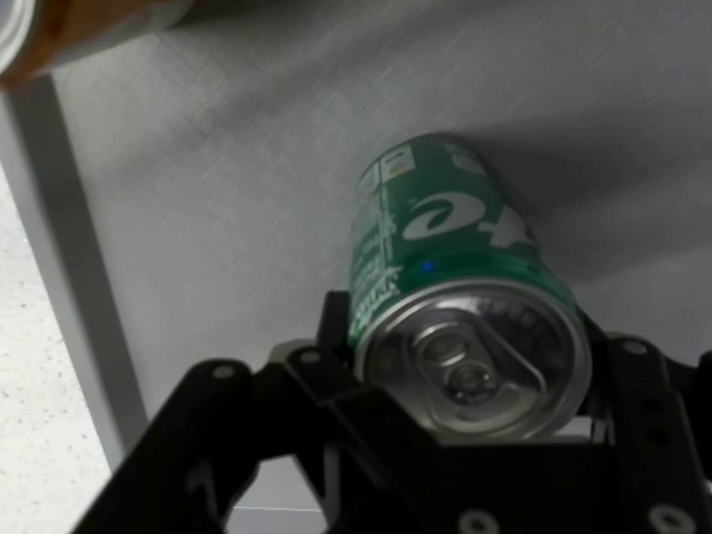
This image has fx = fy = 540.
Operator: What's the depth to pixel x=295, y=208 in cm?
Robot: 22.0 centimeters
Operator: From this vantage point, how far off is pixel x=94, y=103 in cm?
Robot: 20.1 centimeters
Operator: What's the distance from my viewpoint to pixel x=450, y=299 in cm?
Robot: 12.2 centimeters
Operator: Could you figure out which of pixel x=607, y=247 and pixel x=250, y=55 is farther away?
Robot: pixel x=607, y=247
